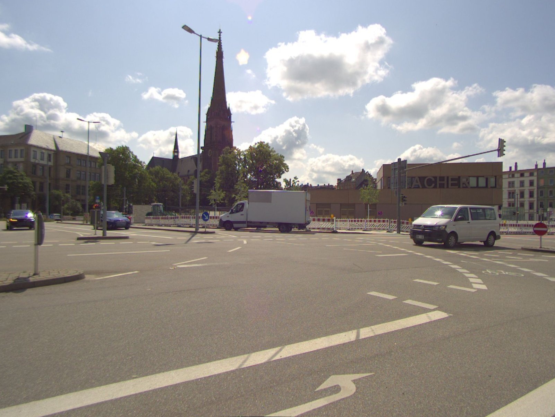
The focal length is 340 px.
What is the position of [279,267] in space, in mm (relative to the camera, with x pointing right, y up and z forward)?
(47, -1415, 8547)

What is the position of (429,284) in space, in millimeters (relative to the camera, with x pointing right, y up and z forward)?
(3112, -1488, 7122)

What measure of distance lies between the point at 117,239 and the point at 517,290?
13.2 m

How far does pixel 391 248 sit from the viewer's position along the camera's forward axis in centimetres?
1351

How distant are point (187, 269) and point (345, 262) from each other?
4.36 m

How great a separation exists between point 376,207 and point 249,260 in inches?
1390

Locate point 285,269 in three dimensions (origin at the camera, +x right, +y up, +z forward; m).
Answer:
(0.19, -1.42, 8.27)

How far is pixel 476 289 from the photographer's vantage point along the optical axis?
6775 mm

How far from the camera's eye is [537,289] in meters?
7.09

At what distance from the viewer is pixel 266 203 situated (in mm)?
25305

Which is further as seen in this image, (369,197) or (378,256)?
(369,197)

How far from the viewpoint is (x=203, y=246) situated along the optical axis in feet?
39.1

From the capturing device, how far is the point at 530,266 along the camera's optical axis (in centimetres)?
1011

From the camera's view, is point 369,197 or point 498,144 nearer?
point 498,144

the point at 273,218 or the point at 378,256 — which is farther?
the point at 273,218

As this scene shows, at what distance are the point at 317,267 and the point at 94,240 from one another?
9238 millimetres

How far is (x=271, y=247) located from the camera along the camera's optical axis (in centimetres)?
1254

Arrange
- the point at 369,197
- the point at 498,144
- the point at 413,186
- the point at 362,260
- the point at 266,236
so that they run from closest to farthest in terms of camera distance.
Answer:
1. the point at 362,260
2. the point at 266,236
3. the point at 498,144
4. the point at 369,197
5. the point at 413,186

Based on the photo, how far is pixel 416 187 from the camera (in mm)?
41789

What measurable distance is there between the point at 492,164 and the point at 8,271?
4527cm

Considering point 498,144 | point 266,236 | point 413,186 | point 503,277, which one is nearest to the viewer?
point 503,277

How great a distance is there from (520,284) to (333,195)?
36.5 metres

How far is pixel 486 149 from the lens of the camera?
23.3 meters
